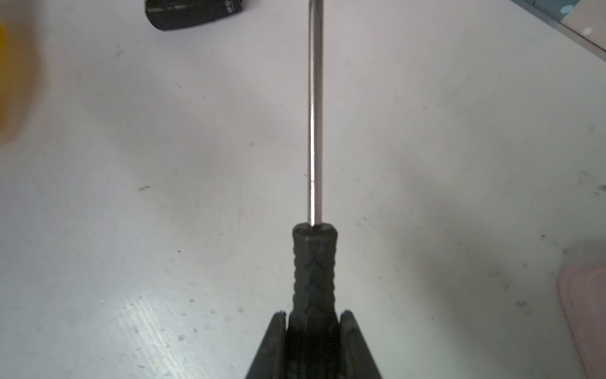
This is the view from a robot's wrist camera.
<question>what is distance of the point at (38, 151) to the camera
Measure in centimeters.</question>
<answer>About 26.3 centimeters</answer>
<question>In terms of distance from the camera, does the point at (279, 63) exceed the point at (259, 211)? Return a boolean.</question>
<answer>True</answer>
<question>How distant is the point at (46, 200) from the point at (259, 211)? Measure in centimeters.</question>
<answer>About 20.0 centimeters</answer>
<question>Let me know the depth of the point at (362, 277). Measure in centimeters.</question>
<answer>About 20.9 centimeters</answer>
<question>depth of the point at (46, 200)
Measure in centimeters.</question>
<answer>About 24.8 centimeters</answer>
